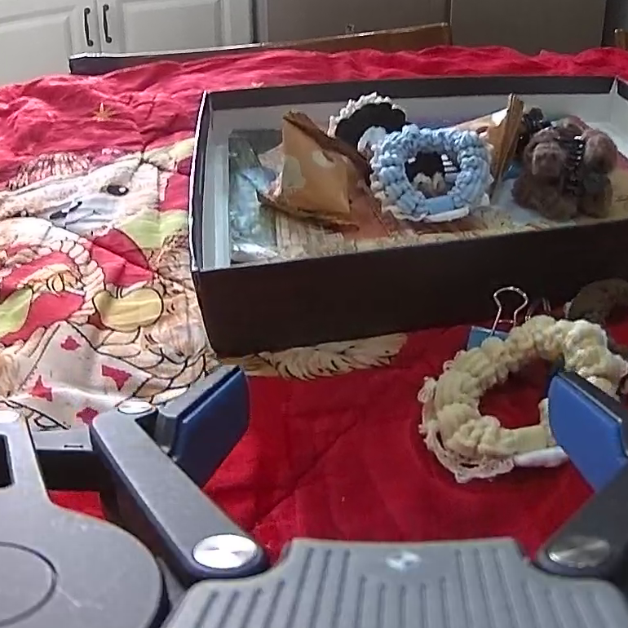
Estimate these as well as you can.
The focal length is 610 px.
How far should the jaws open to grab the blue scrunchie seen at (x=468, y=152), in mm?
61 mm
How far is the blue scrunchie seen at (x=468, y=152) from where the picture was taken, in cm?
31.3 cm
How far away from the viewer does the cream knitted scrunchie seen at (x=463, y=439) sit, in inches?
7.2 in
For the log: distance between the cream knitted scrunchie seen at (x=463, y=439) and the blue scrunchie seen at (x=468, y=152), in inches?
6.6 in
